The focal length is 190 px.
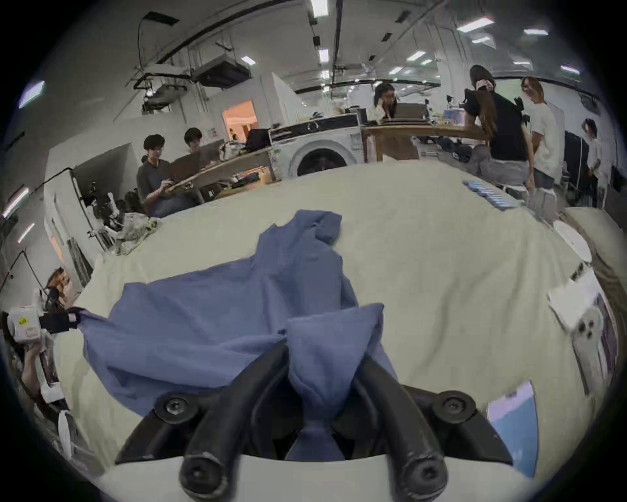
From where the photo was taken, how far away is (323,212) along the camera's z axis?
34.3cm

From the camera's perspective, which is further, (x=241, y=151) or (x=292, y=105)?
(x=292, y=105)

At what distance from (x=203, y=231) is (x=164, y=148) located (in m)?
5.602

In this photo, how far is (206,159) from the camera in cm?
133.4

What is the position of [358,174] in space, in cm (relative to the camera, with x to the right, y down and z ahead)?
(17.7, -30.3, 68.1)

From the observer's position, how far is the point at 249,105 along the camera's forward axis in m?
4.441

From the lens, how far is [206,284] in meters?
0.293

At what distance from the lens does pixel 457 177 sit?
1.666 feet

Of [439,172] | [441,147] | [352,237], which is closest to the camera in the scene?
[352,237]

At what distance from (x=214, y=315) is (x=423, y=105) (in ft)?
6.238

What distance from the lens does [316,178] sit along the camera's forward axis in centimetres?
75.1

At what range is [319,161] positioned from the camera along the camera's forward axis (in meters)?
1.158

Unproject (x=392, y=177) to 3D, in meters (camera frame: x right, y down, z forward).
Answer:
(0.277, -0.259, 0.584)

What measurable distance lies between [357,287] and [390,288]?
43 millimetres

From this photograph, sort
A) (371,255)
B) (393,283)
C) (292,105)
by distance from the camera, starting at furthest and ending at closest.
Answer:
(292,105), (371,255), (393,283)

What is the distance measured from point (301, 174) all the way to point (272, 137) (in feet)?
1.071

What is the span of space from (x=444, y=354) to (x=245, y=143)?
1.568 metres

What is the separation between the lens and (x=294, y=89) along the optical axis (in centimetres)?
529.4

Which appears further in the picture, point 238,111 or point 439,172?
point 238,111

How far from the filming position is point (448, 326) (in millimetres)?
158

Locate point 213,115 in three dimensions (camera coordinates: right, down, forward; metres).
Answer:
(-3.289, -4.442, 4.449)

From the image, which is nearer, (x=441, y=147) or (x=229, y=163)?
(x=229, y=163)

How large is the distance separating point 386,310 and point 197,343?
24.7 cm
